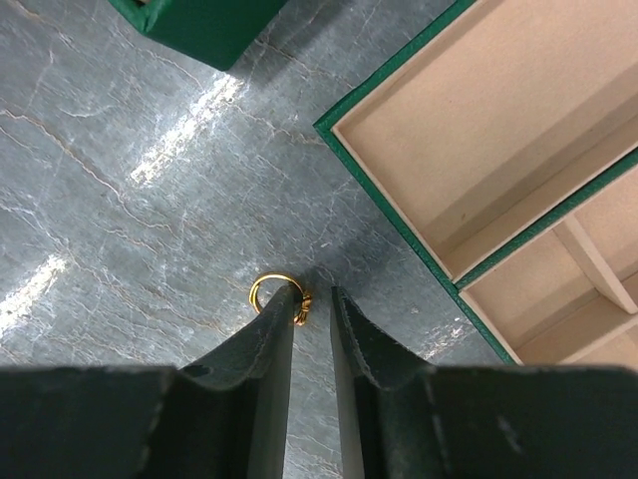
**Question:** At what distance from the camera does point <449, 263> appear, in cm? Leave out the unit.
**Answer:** 13.2

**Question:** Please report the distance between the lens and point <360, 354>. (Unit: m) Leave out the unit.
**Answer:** 0.083

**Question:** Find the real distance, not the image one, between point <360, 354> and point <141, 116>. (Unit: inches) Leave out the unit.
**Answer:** 4.4

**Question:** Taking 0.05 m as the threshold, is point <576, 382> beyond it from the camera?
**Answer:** No.

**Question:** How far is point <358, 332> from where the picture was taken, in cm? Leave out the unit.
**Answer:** 9.7

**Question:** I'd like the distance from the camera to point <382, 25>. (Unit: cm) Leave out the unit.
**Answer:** 12.4

